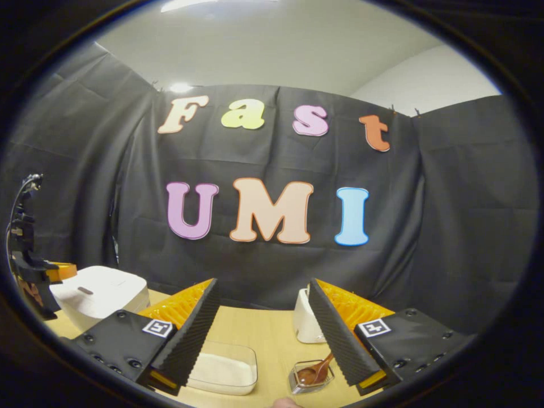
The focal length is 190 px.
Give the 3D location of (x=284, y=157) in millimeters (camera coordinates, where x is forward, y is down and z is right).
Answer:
(886, -261, 61)

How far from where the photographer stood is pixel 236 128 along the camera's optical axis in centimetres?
89.1

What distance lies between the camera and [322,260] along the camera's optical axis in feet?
2.67

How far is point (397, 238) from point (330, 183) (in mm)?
492

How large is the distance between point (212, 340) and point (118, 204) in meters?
0.81

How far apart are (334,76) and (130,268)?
10.772 feet

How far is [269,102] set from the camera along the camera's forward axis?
3.151 feet

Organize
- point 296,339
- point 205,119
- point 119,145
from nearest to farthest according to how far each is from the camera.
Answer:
point 296,339 → point 119,145 → point 205,119

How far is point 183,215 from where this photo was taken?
2.645ft

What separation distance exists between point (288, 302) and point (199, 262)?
494mm

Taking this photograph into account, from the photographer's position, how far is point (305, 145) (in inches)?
36.21

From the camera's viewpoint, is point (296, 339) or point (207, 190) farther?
point (207, 190)

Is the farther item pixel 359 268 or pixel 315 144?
pixel 315 144

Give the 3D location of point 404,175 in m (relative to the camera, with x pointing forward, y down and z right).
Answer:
(0.857, -0.192, 0.776)

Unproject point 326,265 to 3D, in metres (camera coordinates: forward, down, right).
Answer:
(0.804, 0.332, 0.263)

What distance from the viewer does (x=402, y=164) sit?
893 mm

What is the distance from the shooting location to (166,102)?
32.29 inches

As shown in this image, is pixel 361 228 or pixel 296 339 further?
pixel 361 228

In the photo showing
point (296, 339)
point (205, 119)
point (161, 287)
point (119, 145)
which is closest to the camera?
point (296, 339)

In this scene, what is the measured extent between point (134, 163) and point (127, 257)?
53.9 cm

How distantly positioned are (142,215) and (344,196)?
3.299ft

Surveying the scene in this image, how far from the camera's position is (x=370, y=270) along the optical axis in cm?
75.9

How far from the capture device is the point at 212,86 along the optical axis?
0.95 meters
